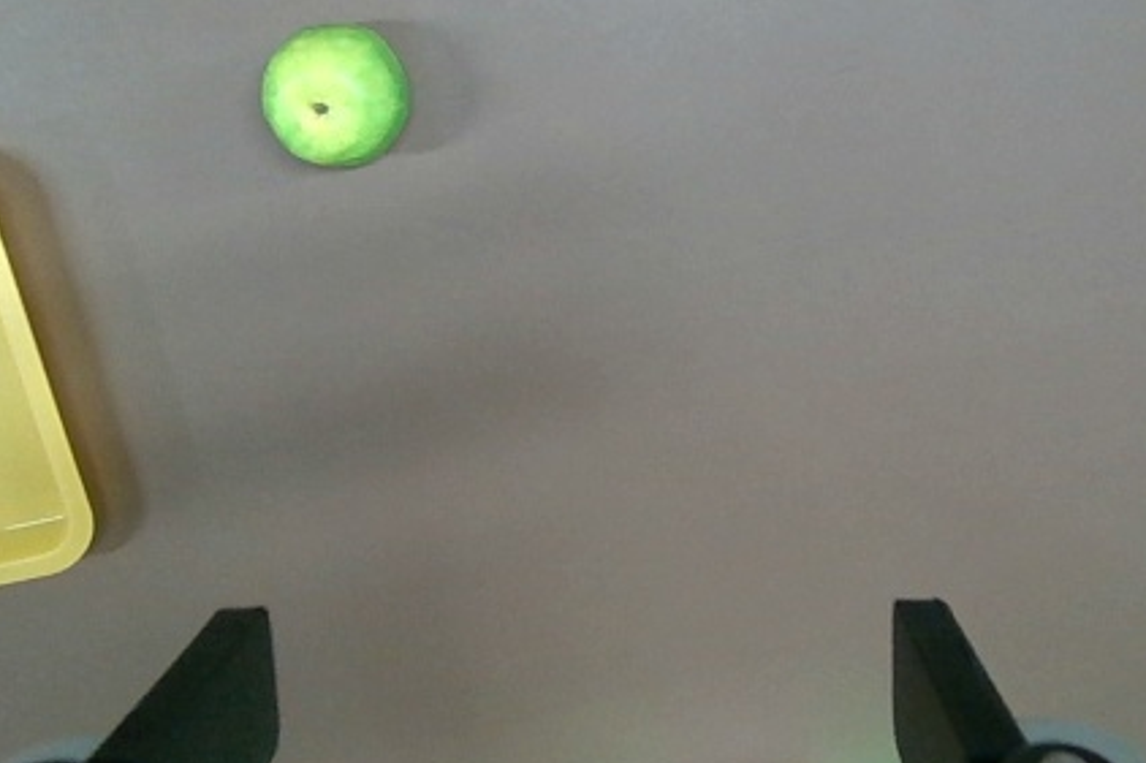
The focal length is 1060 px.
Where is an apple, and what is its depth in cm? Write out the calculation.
Position in the image: (338, 96)
Endpoints: (262, 96), (411, 96)
Apparent span = 411 - 262 = 149 px
True span ≈ 7.8 cm
Distance from the camera = focal length * true span / apparent span = 1060 * 7.8 / 149 = 55.5 cm
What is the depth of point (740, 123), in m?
0.637
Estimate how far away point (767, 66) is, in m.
0.630
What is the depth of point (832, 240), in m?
0.654
